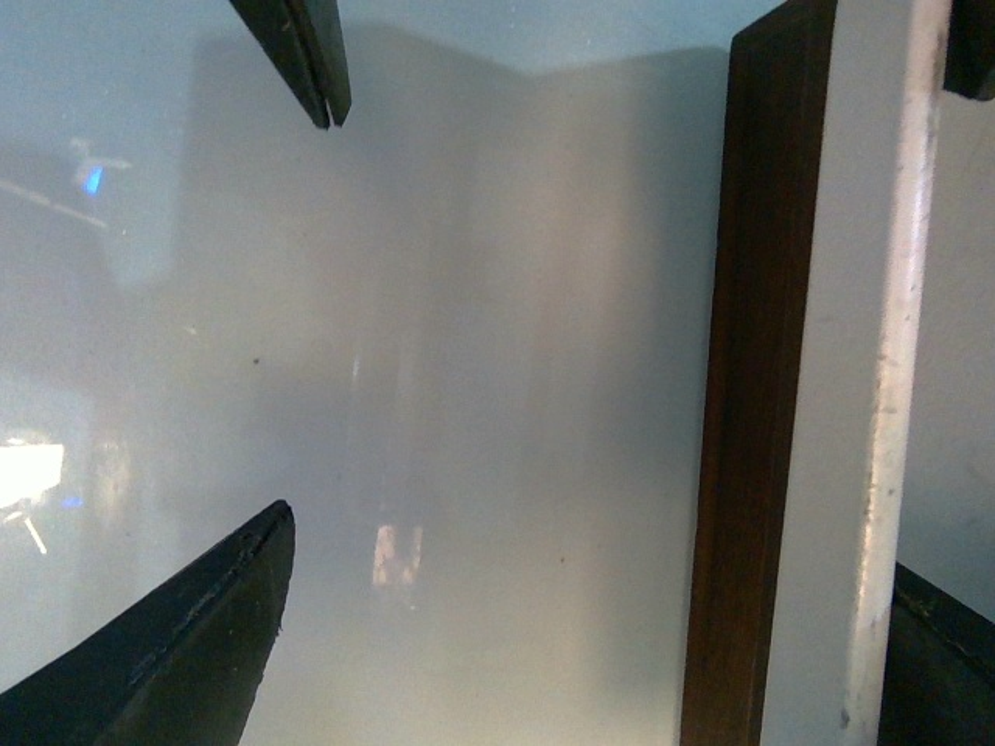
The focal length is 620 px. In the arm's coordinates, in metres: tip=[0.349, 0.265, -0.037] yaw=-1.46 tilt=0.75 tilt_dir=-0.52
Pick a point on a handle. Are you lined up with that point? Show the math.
Handle: pixel (886, 390)
Where the gripper would land, going straight down: (334, 461)
Offset right in the picture ≈ 0.018 m
Offset up in the picture ≈ 0.020 m
Picture right, in the arm's axes = (cos(yaw), sin(yaw)) = (cos(-1.46), sin(-1.46)) = (0.111, -0.994)
Picture up, in the arm's axes = (-sin(yaw), cos(yaw)) = (0.994, 0.111)
Move = offset right · picture right + offset up · picture up = 0.018 · (0.111, -0.994) + 0.020 · (0.994, 0.111) = (0.022, -0.016) m
New position = tip + move = (0.349, 0.265) + (0.022, -0.016) = (0.371, 0.249) m
Length of the move = √(0.022² + (-0.016)²) = 0.027 m
Lined up (within 0.02 m)? 0.027 ≥ 0.02, so no
